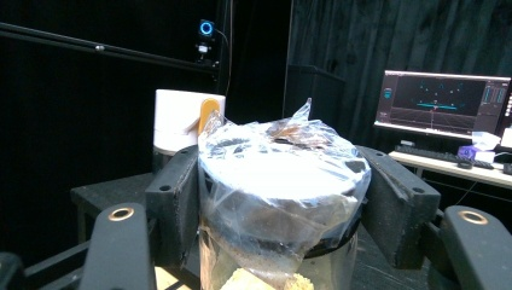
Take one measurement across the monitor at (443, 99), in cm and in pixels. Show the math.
Real span ≈ 34.9 cm
Opposite edges: (441, 135), (445, 74)
Apparent span = √((445 - 441)² + (135 - 74)²) = 61 px
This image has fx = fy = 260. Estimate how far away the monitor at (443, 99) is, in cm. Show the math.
Distance from the camera = focal length · real span / apparent span = 260 · 34.9 / 61 = 148.8 cm
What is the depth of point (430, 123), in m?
1.522
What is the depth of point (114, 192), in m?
0.314
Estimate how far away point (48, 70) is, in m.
0.896
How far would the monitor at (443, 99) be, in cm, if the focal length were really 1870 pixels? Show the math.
Distance from the camera = focal length · real span / apparent span = 1870 · 34.9 / 61 = 1069.9 cm
